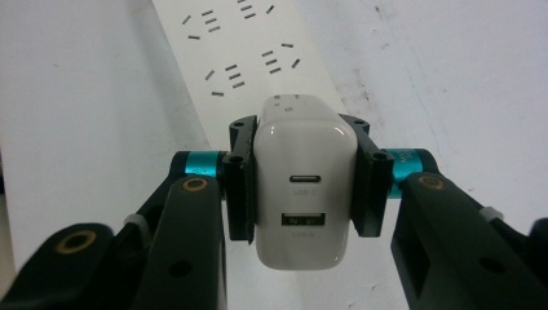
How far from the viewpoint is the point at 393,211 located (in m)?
0.196

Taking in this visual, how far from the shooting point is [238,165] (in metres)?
0.078

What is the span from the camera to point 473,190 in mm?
200

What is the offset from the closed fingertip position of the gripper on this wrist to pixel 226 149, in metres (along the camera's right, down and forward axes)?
(-0.037, -0.010, 0.057)

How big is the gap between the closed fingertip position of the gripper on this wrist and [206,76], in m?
0.100

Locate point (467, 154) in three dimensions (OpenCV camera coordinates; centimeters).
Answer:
(14.2, 0.0, 20.5)

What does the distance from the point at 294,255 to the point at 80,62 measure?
0.213m

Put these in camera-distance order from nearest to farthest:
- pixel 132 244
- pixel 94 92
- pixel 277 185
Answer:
pixel 132 244 → pixel 277 185 → pixel 94 92

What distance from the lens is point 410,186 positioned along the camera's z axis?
72 millimetres

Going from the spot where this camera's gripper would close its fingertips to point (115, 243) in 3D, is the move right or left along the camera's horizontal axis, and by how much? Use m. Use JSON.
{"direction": "left", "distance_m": 0.042}

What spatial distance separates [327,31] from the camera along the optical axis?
0.219 metres

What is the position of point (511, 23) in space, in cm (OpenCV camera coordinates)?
(19.2, -10.6, 22.6)

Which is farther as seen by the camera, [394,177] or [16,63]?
[16,63]

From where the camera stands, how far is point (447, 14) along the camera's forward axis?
22.6 cm

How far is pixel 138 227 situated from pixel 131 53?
0.608 ft

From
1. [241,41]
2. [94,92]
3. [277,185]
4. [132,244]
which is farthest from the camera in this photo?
[94,92]

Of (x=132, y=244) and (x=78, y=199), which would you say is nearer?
(x=132, y=244)

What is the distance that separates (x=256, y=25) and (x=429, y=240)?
0.553 ft

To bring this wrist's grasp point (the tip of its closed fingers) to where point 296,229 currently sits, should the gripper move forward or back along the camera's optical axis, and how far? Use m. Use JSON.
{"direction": "back", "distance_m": 0.020}

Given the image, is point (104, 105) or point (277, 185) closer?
point (277, 185)

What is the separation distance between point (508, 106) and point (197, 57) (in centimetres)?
23.2

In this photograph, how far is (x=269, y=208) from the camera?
3.58 inches

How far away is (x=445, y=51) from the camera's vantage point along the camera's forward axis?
220 mm

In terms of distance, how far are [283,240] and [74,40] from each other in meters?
0.224

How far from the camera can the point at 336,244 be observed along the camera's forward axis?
0.095 meters

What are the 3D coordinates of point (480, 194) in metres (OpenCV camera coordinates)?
(0.148, 0.029, 0.200)

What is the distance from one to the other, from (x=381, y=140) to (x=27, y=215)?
0.249 metres
